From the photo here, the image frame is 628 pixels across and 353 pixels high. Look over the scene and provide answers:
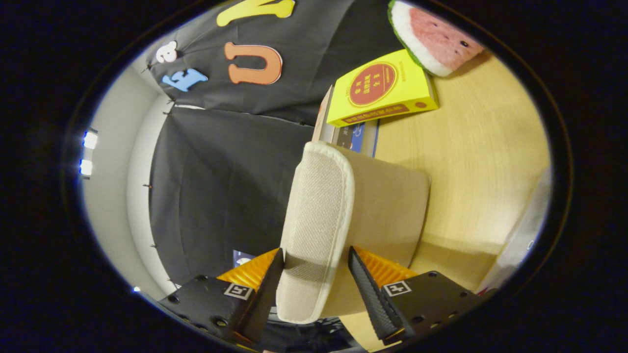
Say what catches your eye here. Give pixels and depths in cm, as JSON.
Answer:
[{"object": "storage box", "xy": [344, 215], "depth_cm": 11.5}]

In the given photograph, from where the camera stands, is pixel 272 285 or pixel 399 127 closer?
pixel 272 285

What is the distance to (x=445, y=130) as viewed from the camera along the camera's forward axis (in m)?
0.158

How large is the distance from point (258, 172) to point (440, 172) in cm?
94.0

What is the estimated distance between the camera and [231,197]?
94.1 centimetres

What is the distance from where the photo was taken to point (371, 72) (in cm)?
24.4

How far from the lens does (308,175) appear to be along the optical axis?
0.398ft

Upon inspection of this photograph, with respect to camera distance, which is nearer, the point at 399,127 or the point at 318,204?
the point at 318,204

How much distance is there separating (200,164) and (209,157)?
0.340 feet

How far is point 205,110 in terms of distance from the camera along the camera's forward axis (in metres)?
0.847

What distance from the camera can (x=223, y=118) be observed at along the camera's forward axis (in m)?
0.865

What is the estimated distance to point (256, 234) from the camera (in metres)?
0.985

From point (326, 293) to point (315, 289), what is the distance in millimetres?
11

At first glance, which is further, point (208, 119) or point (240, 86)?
point (208, 119)

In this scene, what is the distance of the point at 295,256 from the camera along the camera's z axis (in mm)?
116

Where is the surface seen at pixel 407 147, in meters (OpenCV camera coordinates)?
(0.154, -0.066, 0.239)

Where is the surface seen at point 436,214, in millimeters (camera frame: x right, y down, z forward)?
(154, 51, 159)

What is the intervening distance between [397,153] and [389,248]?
0.643ft
